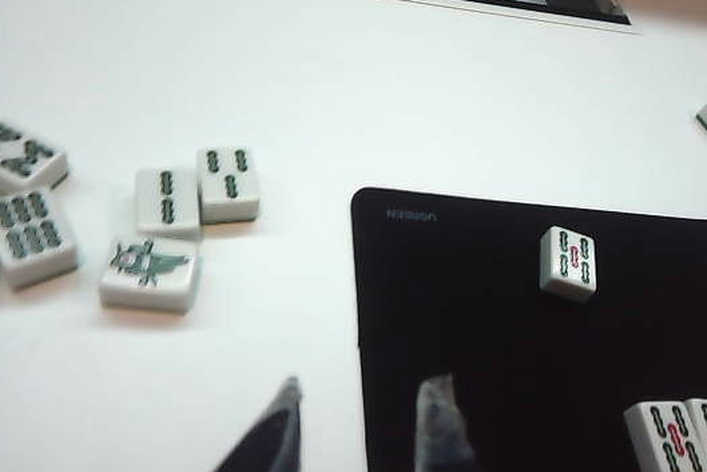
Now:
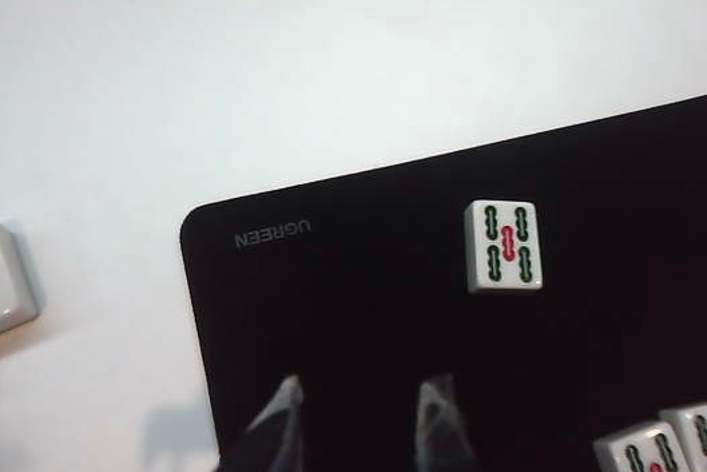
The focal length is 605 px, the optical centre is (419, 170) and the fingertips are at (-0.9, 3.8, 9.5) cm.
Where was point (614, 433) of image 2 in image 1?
[640, 405]
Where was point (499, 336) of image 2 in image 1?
[558, 323]
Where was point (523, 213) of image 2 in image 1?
[585, 242]
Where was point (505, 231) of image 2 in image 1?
[572, 249]
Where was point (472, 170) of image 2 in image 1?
[548, 218]
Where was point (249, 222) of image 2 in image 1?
[397, 205]
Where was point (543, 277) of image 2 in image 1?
[596, 286]
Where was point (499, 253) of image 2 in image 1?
[567, 260]
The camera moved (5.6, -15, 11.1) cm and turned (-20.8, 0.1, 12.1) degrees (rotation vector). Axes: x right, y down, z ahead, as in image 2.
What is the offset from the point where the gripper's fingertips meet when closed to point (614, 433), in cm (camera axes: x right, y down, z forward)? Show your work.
In image 1: (640, 405)
Lens distortion: small
Without the rotation = (640, 405) rotated by (20.8, -0.1, -12.1) degrees = (646, 129)
Parallax in y = 129 - 433 = -304 px
Pixels from centre = 129 - 170 = -41 px
Depth = (focal length · move down - pixels from centre · move ahead) / parallax = (605 · (-15) - (-41) · 11.1) / (-304) = (-9075 - (-455.1)) / (-304) = -8619.9 / (-304) = 28.4 cm
Right of the camera = (x - centre x) · depth / focal length = (614 - 419) · 28.4 / 605 = 9.2 cm
Down from the camera = (y - centre y) · depth / focal length = (433 - 170) · 28.4 / 605 = 12.3 cm
Offset = (right, down, depth) - fingertips = (9.2, 12.3, 28.4) - (-0.9, 3.8, 9.5) = (10.1, 8.5, 18.9) cm
Between the fingers? no
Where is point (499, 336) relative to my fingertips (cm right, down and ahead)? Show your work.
In image 1: (558, 323)
Lens distortion: small
Without the rotation = (558, 323) rotated by (20.8, -0.1, -12.1) degrees = (560, 70)
Parallax in y = 70 - 336 = -266 px
Pixels from centre = 70 - 170 = -100 px
Depth = (focal length · move down - pixels from centre · move ahead) / parallax = (605 · (-15) - (-100) · 11.1) / (-266) = (-9075 - (-1110)) / (-266) = -7965 / (-266) = 29.9 cm
Right of the camera = (x - centre x) · depth / focal length = (499 - 419) · 29.9 / 605 = 4.0 cm
Down from the camera = (y - centre y) · depth / focal length = (336 - 170) · 29.9 / 605 = 8.2 cm
Offset = (right, down, depth) - fingertips = (4.0, 8.2, 29.9) - (-0.9, 3.8, 9.5) = (4.9, 4.4, 20.4) cm
Between the fingers? no
